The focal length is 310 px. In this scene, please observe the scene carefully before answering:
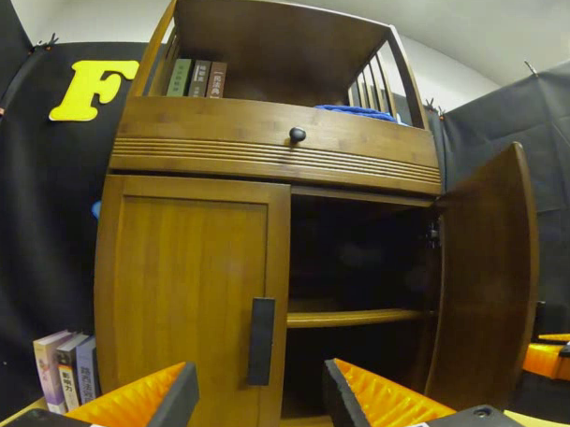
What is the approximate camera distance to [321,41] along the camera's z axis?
758mm

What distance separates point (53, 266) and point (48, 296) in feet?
0.353

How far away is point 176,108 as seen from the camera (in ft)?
1.480

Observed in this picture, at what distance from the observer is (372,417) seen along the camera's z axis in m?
0.086

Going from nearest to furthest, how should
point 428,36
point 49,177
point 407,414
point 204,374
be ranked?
1. point 407,414
2. point 204,374
3. point 49,177
4. point 428,36

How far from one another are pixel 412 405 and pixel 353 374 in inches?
1.63

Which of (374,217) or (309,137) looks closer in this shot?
(309,137)

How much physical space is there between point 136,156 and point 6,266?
0.693 m

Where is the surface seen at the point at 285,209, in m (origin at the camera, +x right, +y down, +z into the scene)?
(0.000, -0.006, 0.443)

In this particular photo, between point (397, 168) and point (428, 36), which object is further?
point (428, 36)

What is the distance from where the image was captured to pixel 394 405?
0.093 meters

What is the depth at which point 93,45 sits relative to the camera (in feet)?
2.859

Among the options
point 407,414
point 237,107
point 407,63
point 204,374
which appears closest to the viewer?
point 407,414

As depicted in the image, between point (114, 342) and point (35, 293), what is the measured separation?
576 millimetres

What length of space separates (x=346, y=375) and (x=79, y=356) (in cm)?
56.1

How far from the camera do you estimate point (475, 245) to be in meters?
0.407

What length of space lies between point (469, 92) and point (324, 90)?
1.681m

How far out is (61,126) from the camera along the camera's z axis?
754 mm

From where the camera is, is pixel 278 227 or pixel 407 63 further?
pixel 407 63

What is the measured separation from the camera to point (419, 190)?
0.499 metres

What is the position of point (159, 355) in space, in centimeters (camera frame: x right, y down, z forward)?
(-17.7, 23.2, 35.8)

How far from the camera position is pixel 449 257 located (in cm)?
45.5

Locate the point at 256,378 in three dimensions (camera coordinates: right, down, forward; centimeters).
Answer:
(-3.4, 25.6, 35.0)
